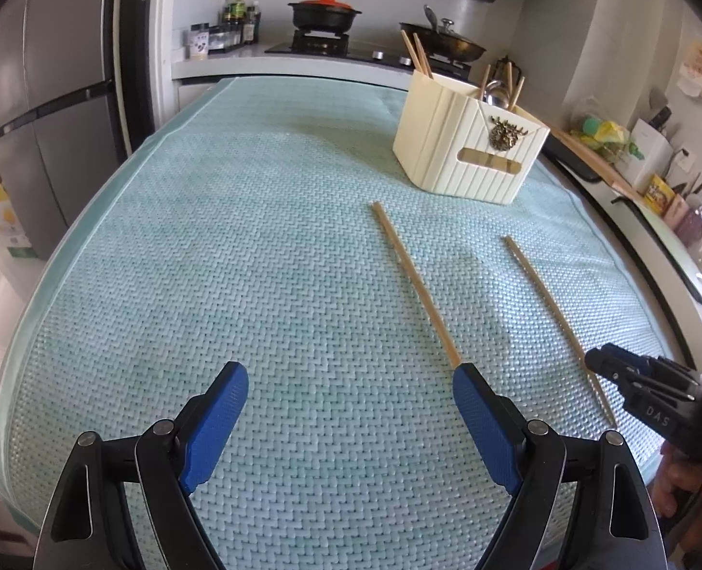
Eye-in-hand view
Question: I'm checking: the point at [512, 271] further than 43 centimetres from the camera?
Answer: nope

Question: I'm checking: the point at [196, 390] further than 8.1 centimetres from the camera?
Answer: yep

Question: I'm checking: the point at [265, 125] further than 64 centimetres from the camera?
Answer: nope

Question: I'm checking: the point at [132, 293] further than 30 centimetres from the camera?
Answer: nope

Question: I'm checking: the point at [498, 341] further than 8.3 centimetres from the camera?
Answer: yep

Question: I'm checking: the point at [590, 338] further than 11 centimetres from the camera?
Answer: yep

